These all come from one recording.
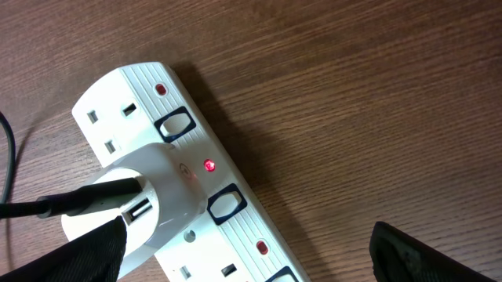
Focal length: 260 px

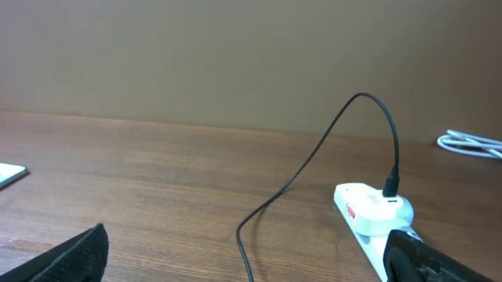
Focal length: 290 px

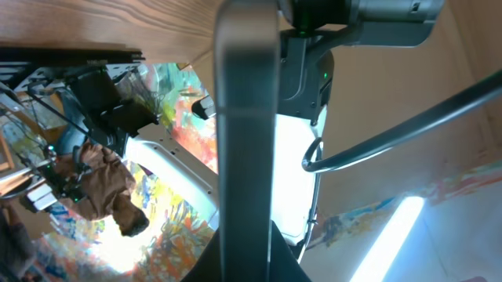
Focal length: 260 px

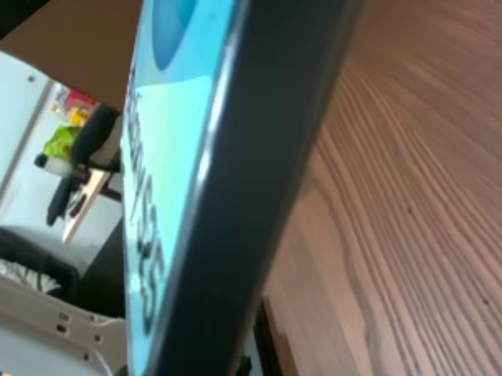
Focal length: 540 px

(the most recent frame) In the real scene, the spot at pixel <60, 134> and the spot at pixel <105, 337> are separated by 2178 mm, point to point.
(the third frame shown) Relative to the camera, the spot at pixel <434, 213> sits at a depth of 2364 mm.
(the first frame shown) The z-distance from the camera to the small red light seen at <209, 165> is 148 mm.
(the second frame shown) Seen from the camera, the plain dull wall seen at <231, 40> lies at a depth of 569 mm.
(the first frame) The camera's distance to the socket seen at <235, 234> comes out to 140 mm.
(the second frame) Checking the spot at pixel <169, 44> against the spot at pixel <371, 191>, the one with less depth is the spot at pixel <371, 191>.
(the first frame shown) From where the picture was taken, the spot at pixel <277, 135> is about 161 mm away.
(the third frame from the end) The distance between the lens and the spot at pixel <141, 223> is 363 mm.
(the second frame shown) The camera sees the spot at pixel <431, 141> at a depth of 606 mm.
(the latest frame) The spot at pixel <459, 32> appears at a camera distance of 500 mm.
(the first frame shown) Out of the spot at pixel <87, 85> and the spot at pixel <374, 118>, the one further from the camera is the spot at pixel <87, 85>.
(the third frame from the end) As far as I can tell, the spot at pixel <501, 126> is 575 mm from the camera.
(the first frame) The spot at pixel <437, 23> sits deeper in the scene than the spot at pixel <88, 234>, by 70 mm.
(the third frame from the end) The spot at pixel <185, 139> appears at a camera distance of 583 mm.
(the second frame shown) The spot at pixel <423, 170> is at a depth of 501 mm.
